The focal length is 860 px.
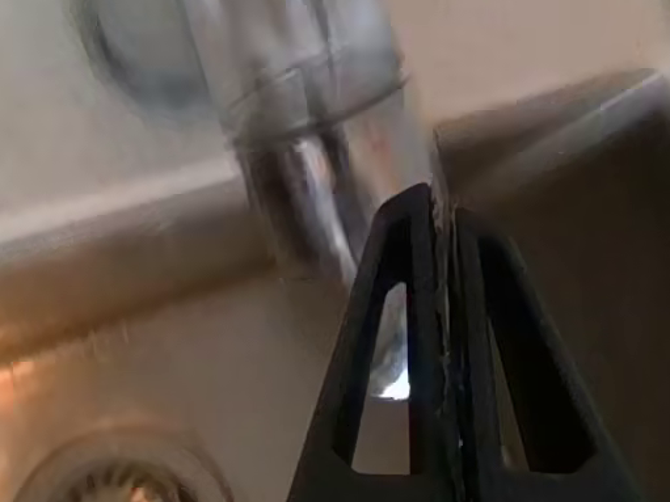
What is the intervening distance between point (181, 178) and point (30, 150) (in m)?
0.042

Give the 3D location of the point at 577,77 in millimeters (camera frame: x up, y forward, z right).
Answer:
(71, 348, 100)

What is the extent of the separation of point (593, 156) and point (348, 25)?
0.289m

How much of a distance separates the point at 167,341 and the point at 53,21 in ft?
0.842

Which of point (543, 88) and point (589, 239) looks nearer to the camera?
point (543, 88)

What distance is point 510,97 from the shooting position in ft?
1.062

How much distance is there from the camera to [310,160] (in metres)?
0.177

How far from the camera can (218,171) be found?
9.78 inches

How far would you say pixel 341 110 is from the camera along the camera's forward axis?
0.177 metres

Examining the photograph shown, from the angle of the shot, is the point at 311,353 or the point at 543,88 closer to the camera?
the point at 543,88

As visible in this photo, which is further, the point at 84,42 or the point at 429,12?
the point at 429,12

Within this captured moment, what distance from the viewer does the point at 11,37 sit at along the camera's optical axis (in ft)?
0.737

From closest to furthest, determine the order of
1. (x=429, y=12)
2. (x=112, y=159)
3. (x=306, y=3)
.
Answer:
(x=306, y=3) → (x=112, y=159) → (x=429, y=12)

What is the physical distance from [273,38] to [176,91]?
0.228ft

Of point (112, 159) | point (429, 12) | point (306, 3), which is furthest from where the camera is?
point (429, 12)

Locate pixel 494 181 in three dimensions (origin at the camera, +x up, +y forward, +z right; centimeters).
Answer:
(4.0, 48.2, 9.1)

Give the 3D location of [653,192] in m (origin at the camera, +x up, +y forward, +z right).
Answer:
(0.029, 0.417, 0.158)

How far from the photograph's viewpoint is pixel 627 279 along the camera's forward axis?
44.3cm

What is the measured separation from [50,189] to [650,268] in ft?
1.039

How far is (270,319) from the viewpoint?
0.502 metres

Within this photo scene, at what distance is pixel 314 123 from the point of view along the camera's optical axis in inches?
6.93

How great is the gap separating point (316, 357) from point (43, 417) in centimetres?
16.2

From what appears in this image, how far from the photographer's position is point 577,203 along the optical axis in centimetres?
45.3
